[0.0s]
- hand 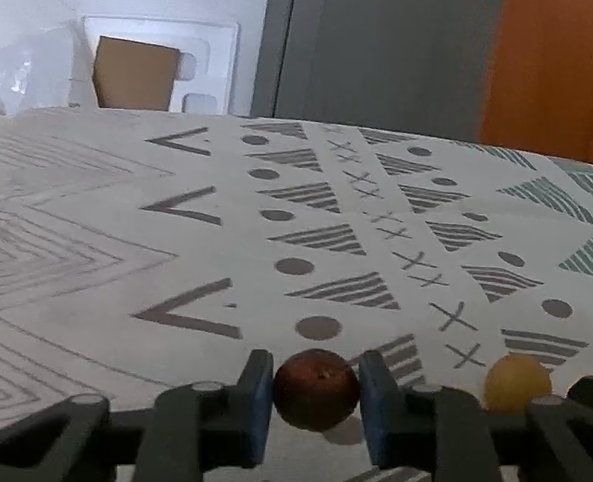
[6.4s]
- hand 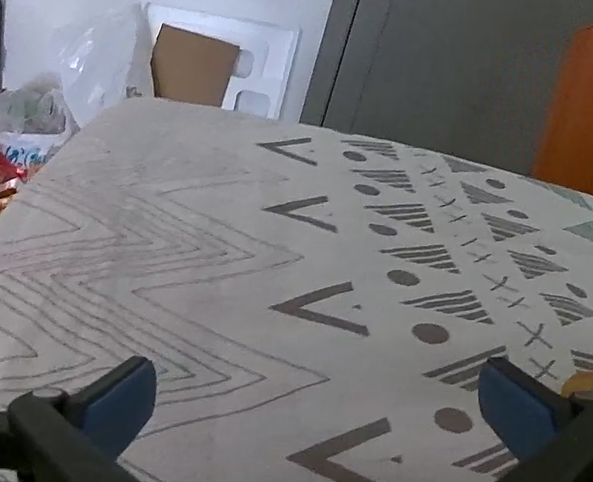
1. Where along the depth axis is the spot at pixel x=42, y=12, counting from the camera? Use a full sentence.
The depth at the spot at pixel x=42, y=12 is 1.454 meters.
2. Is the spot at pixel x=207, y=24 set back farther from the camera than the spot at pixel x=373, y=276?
Yes.
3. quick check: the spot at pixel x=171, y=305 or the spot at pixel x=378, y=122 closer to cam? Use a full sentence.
Depth-wise, of the spot at pixel x=171, y=305 and the spot at pixel x=378, y=122, the nearer is the spot at pixel x=171, y=305.
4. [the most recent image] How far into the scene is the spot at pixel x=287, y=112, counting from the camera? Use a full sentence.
The spot at pixel x=287, y=112 appears at a camera distance of 1.676 meters.
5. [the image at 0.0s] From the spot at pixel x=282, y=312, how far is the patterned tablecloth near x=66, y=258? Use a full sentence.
A string stretched from the spot at pixel x=282, y=312 to the patterned tablecloth near x=66, y=258 would measure 0.104 meters.
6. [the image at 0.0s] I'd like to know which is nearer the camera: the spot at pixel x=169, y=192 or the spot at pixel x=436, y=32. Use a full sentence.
For the spot at pixel x=169, y=192 versus the spot at pixel x=436, y=32, closer to the camera is the spot at pixel x=169, y=192.
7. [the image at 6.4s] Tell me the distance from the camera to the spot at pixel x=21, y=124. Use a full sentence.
From where the picture was taken, the spot at pixel x=21, y=124 is about 1.359 meters away.
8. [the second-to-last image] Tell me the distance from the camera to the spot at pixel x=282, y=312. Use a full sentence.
Relative to the camera, the spot at pixel x=282, y=312 sits at a depth of 0.231 meters.
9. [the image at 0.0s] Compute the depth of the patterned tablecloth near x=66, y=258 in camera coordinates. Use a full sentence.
The range from the camera to the patterned tablecloth near x=66, y=258 is 0.241 meters.
